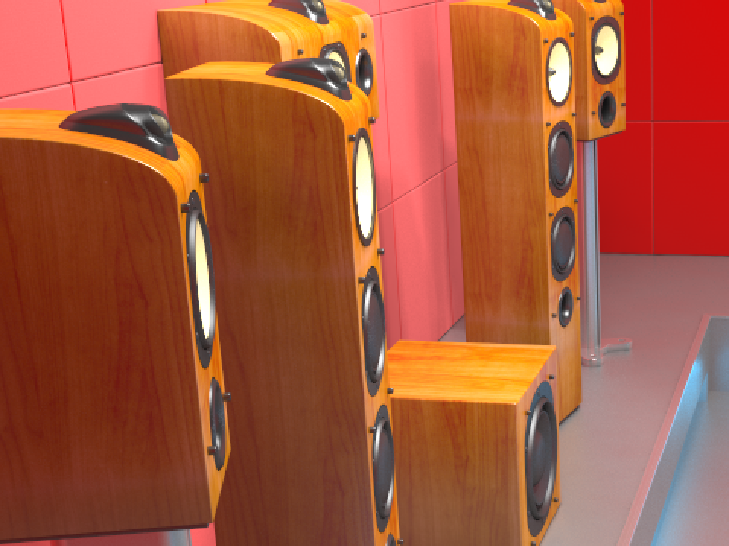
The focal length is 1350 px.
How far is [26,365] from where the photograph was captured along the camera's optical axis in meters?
1.34

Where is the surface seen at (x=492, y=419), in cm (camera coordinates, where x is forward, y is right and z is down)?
(251, 24, 27)

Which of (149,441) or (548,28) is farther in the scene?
(548,28)

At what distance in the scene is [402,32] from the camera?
374 centimetres

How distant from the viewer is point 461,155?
324cm

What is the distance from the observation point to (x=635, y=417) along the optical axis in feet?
11.0

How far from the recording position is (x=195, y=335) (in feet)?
4.44

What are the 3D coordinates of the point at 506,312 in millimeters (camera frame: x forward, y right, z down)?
(3287, 346, 97)

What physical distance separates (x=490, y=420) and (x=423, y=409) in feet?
0.43

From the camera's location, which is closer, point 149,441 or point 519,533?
point 149,441

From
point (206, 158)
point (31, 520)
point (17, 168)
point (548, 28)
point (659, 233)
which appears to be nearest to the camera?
point (17, 168)

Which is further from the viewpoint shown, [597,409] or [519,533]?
[597,409]

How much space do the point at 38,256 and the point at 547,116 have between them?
6.54 feet

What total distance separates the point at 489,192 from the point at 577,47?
61 centimetres

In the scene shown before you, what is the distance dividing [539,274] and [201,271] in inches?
72.4

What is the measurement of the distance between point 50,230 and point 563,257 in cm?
211

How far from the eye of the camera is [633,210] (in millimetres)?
4984

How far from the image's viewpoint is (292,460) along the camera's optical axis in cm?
188

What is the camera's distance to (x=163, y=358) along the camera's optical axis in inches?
52.7

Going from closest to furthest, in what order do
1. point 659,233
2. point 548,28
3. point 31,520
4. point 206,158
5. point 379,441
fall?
point 31,520, point 206,158, point 379,441, point 548,28, point 659,233

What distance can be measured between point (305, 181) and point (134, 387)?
51 cm

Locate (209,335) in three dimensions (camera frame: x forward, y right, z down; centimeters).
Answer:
(145, -16, 7)

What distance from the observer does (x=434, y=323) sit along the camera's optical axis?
13.4 ft
